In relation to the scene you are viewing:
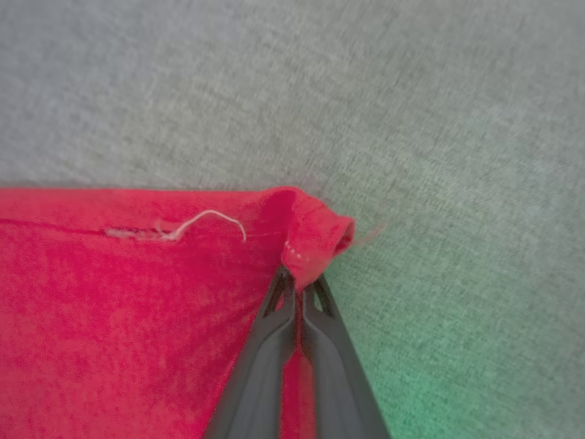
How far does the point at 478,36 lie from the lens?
13.0 cm

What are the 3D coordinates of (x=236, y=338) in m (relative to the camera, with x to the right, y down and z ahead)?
(-0.020, 0.042, 0.107)

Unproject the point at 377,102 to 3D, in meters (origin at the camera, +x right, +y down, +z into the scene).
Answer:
(0.034, -0.047, 0.120)

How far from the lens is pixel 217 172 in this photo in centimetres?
10.9

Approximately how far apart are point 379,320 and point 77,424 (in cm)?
11.0

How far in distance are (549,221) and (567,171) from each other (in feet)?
0.083

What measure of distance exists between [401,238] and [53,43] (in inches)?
5.89

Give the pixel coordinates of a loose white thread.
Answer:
(210,211)

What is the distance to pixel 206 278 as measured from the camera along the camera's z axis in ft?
0.357

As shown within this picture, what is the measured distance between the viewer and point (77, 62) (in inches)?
4.29

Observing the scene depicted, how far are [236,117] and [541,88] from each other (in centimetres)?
13.6

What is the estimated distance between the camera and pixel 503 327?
0.117 meters

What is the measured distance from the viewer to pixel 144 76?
111 mm

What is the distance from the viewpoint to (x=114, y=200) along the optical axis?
10.6cm

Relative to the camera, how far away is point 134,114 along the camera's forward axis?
10.9cm
